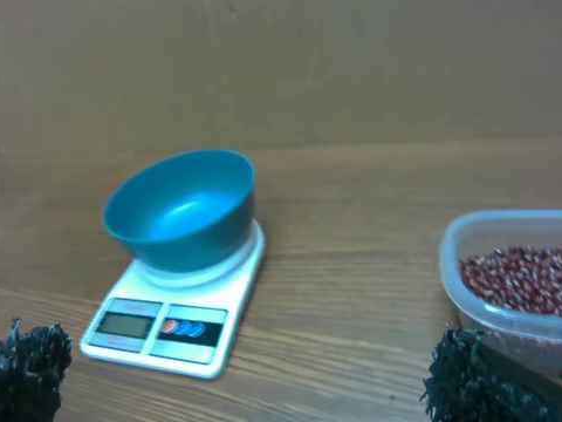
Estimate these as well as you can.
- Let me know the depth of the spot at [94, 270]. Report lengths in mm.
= 481
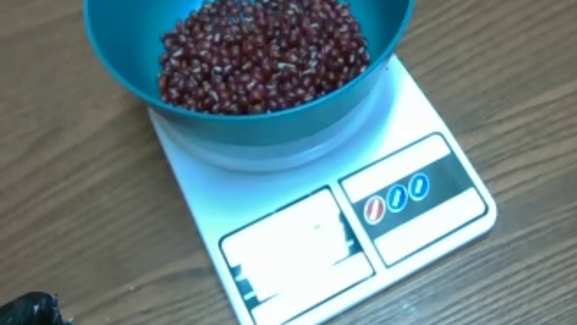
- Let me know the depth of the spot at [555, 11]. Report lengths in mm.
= 386
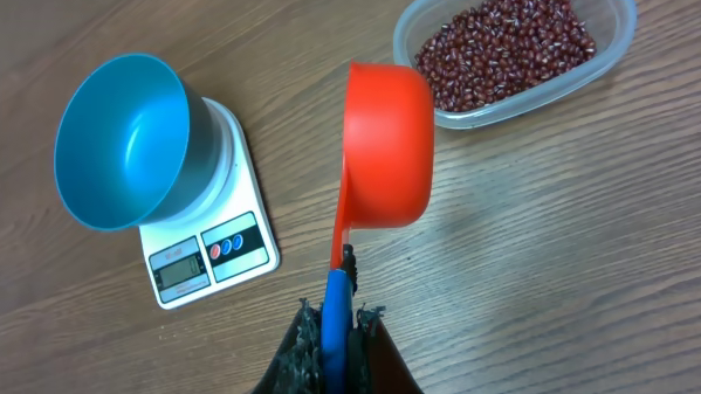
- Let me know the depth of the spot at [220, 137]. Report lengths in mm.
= 382
